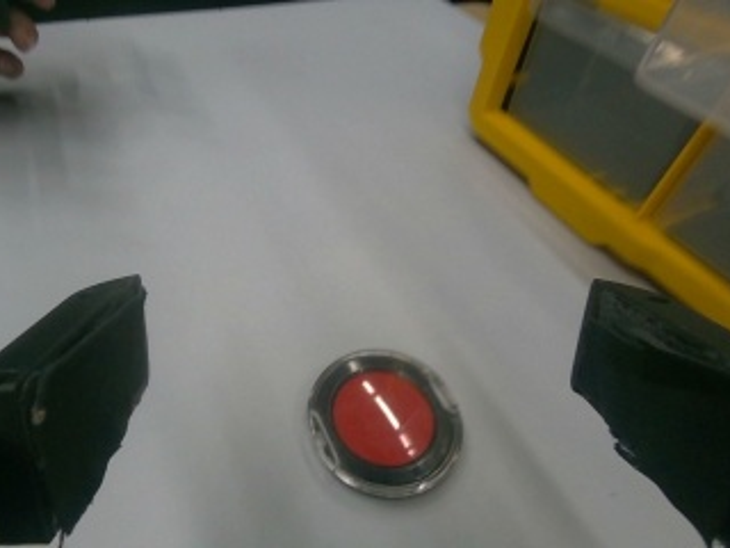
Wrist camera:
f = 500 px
the disc @ (384, 421) width estimate - 2 inches
the disc @ (384, 421) depth estimate - 8 inches
